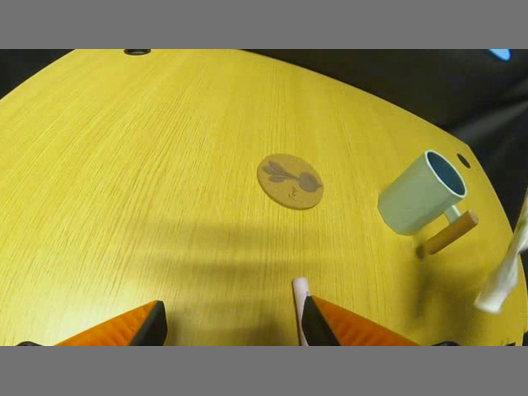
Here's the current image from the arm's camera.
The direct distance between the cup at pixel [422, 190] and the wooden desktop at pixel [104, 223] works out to 12.0 inches.
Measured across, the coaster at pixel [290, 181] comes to 3.0 inches.
